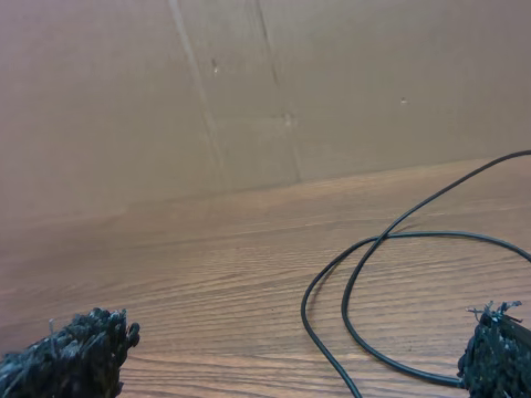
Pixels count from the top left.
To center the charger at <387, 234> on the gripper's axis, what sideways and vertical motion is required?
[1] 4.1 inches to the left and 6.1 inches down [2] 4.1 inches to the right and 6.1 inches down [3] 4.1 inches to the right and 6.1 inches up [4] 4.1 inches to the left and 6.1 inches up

[2]

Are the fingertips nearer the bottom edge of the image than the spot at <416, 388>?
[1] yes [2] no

[2]

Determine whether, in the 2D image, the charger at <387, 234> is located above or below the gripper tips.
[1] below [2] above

[2]

